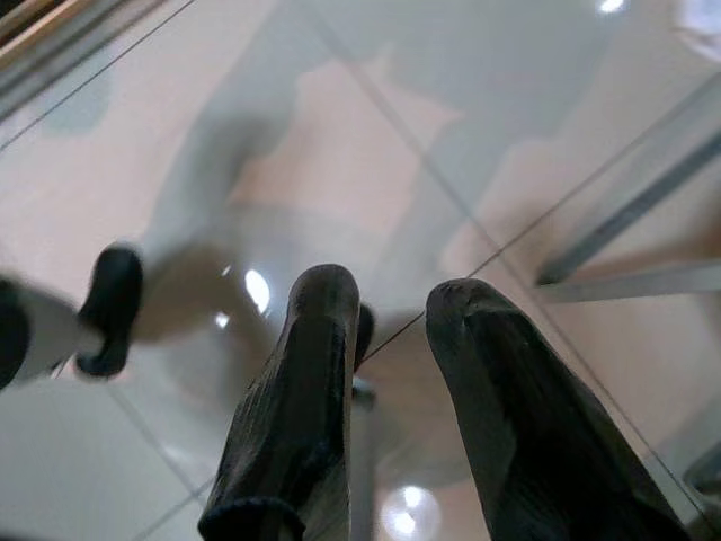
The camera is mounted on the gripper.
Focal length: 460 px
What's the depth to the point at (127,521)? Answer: 25.6 in
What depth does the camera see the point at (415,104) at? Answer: 25.5 in
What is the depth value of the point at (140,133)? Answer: 25.4 in
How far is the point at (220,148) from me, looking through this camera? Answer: 25.4 in
